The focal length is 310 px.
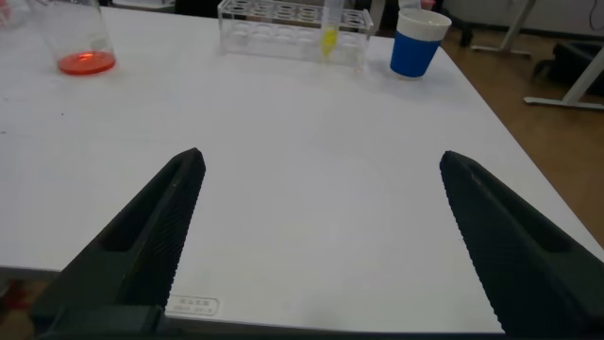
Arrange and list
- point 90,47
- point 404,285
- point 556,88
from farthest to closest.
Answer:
point 556,88 → point 90,47 → point 404,285

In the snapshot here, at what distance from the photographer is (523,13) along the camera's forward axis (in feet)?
8.031

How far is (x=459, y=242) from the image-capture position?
10.79 inches

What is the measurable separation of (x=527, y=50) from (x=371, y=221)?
3.435 m

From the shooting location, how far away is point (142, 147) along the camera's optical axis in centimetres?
32.7

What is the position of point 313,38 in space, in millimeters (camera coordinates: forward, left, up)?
(564, -26, 249)

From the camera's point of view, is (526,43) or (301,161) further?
(526,43)

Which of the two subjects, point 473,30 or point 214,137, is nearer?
point 214,137

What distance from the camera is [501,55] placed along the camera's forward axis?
8.693ft

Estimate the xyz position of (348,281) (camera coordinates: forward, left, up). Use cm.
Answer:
(23.7, -3.8, -8.4)

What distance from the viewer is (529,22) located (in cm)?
312.9

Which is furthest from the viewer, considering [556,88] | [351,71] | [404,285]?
[556,88]

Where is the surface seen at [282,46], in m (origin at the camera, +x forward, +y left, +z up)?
(0.532, 0.030, 0.219)

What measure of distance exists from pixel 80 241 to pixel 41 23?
0.310m

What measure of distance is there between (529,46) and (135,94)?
365.0 centimetres

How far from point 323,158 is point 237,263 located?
15.4 centimetres

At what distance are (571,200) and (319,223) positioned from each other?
1.674 metres

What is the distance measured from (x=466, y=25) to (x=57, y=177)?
3198 mm

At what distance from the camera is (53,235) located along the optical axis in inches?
9.53

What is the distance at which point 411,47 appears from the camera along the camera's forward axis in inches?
18.17

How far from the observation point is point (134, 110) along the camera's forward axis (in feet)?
1.227

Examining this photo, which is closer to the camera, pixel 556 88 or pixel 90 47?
pixel 90 47

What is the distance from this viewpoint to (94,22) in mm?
395
